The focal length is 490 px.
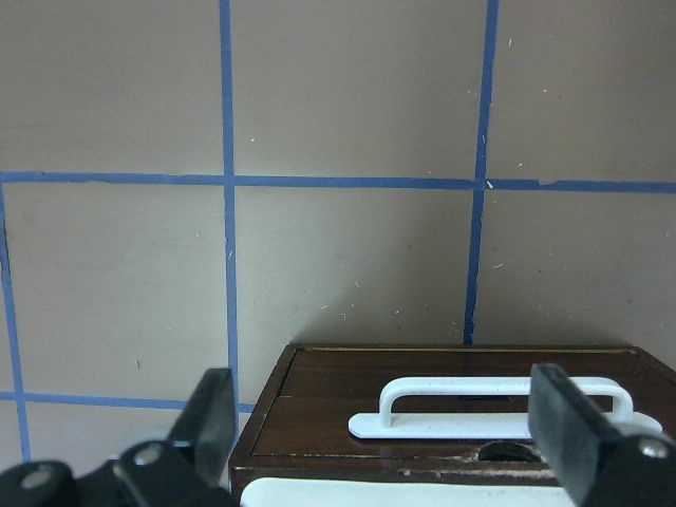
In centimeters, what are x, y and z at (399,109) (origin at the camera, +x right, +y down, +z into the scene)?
(4.9, -13.3, 45.8)

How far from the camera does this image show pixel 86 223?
0.50 metres

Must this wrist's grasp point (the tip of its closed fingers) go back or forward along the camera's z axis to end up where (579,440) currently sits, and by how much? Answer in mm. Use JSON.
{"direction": "back", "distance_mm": 48}

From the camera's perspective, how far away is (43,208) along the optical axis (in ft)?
1.63

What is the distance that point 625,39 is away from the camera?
43.4 centimetres

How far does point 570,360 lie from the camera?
1.491 feet

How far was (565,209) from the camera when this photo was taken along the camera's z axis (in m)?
0.46

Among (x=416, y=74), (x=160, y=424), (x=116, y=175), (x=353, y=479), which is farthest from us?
(x=160, y=424)

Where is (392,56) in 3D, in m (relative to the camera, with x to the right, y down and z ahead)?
(0.042, -0.179, 0.450)

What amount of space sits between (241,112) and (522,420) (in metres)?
0.36

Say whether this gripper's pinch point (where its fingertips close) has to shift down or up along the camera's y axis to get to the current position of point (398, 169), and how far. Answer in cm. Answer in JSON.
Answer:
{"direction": "up", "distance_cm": 11.7}

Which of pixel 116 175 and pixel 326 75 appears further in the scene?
pixel 116 175

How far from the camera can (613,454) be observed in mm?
96

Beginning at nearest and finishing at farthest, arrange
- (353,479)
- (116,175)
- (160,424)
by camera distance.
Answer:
1. (353,479)
2. (116,175)
3. (160,424)

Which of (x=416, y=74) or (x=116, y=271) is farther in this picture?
(x=116, y=271)

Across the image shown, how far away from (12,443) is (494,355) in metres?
0.53

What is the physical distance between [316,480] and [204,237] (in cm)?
27.7

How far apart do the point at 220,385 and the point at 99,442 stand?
50.2 cm

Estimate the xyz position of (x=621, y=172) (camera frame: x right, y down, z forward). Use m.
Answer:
(0.254, -0.073, 0.454)

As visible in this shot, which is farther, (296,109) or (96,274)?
(96,274)

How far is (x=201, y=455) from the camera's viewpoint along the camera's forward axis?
0.11 meters

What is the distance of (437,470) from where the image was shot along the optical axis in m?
0.29

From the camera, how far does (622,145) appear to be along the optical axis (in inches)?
17.72

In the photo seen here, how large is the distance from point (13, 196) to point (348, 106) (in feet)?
1.15

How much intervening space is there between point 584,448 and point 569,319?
40.9cm

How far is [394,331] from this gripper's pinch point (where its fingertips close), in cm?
34.0

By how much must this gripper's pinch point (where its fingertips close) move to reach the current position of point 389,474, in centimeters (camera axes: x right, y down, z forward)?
(1.4, 9.4, 13.4)
